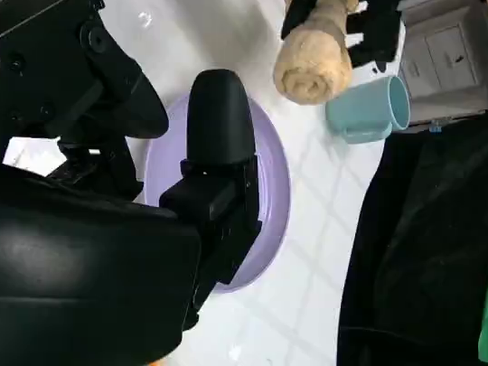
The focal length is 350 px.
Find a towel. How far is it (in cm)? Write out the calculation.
Position in the image: (313, 70)
Endpoints: (298, 27), (351, 73)
Size in pixels = √((351 - 298)² + (73 - 27)²) = 70 px
True size ≈ 6.5 cm
Depth = focal length × true size / size in pixels = 350 × 6.5 / 70 = 32.5 cm
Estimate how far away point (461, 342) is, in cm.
61.8
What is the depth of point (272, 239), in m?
0.37
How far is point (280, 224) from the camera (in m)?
0.37
